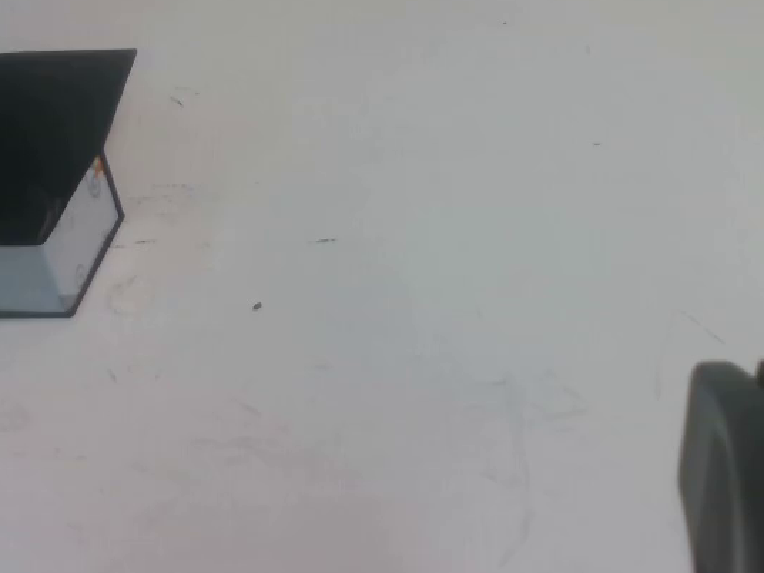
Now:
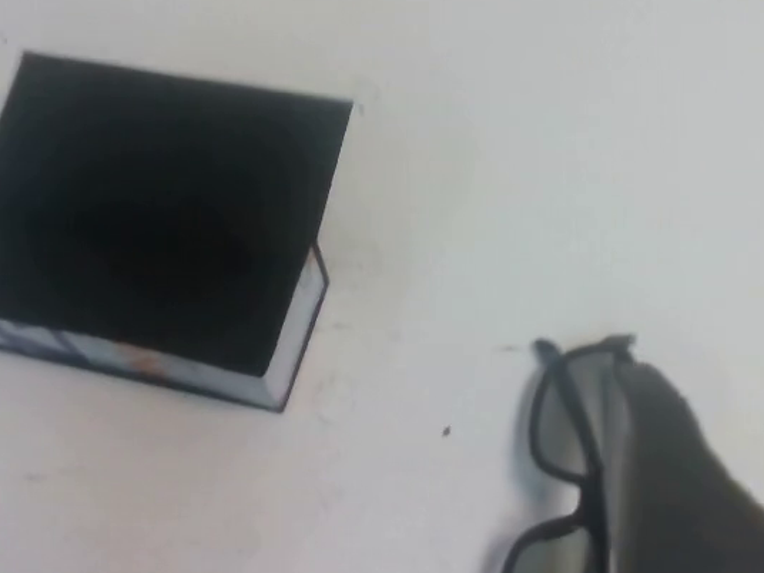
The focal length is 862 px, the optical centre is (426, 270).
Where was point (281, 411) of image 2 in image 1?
[70, 315]
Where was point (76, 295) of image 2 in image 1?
out of view
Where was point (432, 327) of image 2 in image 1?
[239, 233]
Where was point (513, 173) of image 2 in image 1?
[322, 123]
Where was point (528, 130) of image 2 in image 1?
[334, 96]
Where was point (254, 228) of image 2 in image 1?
[44, 127]
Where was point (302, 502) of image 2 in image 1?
[86, 382]
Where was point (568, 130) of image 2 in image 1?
[371, 93]
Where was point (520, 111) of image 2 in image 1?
[328, 85]
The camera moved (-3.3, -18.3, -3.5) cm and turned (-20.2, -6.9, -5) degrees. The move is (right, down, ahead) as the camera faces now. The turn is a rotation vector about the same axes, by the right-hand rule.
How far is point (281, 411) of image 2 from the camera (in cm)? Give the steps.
Match in image 1: (70, 315)
Lens distortion: small
Without the rotation = (70, 315) rotated by (20.2, 6.9, 5) degrees = (183, -20)
Parallax in y = -20 - 411 = -431 px
Pixels from centre = -20 - 270 = -290 px
Depth = (focal length * move down - pixels from centre * move ahead) / parallax = (862 * (-18.3) - (-290) * (-3.5)) / (-431) = (-15774.6 - 1015) / (-431) = -16789.6 / (-431) = 39.0 cm
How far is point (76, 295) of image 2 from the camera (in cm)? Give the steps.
Match in image 1: out of view, so can't triangulate
Depth ≈ 37.3 cm
